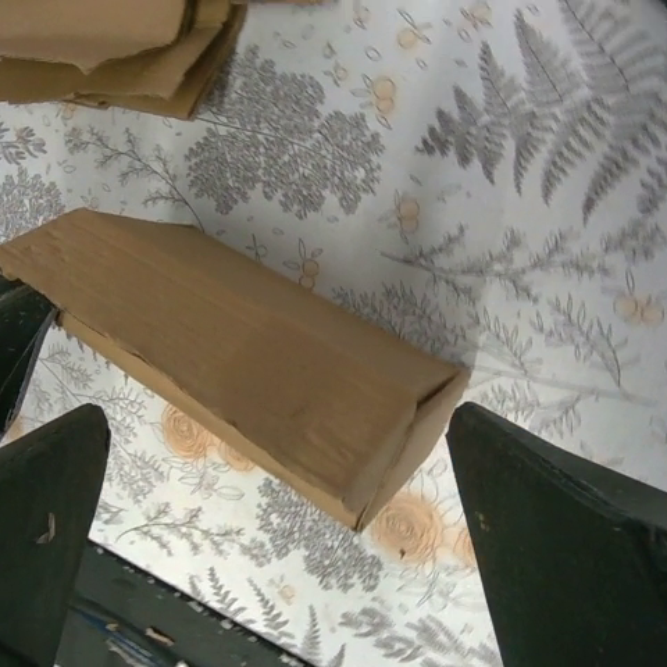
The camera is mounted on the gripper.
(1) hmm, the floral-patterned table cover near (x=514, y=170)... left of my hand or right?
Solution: Should be right.
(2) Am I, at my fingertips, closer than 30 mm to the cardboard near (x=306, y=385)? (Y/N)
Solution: N
